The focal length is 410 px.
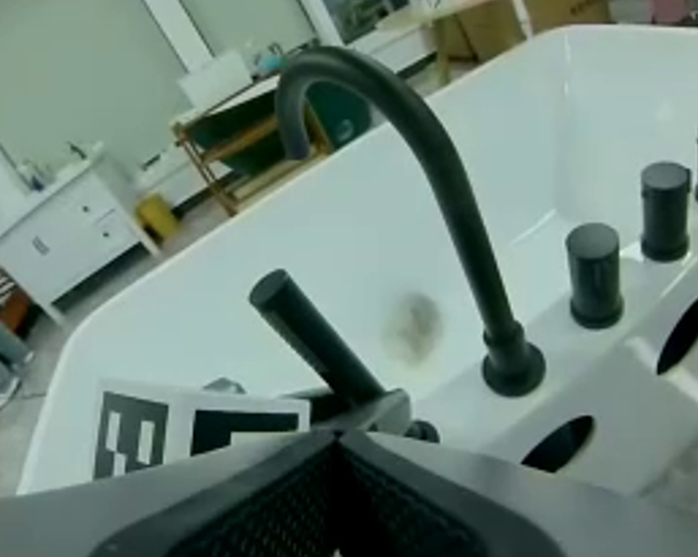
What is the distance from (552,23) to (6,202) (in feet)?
12.543

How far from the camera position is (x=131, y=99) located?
2.519 metres

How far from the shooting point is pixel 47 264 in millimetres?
2346

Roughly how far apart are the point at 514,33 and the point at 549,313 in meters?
2.276

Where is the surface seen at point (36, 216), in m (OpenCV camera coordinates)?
(-1.934, -0.345, 2.176)

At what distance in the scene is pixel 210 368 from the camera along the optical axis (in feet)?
2.990

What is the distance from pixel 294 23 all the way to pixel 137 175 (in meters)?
1.600

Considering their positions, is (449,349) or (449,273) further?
(449,273)

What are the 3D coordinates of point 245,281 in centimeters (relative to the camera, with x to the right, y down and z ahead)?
(-22.4, 0.8, 88.4)

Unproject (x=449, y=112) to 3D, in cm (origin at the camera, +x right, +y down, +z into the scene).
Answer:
(23.4, -38.0, 88.7)

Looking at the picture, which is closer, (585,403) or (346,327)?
(585,403)

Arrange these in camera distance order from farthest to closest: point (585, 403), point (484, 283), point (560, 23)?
point (560, 23), point (585, 403), point (484, 283)

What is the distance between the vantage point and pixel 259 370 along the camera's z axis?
36.91 inches

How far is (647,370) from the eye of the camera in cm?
35.7

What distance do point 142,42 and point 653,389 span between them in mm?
3134

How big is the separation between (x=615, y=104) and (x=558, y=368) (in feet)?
2.596

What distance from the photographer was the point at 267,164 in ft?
7.757

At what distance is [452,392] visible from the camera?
1.142 ft

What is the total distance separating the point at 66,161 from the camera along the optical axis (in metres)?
2.566

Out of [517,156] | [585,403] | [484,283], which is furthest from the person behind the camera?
[517,156]

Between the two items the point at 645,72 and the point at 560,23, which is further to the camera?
the point at 560,23

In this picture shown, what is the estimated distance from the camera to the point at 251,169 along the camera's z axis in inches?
93.55

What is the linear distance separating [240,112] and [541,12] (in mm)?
1767
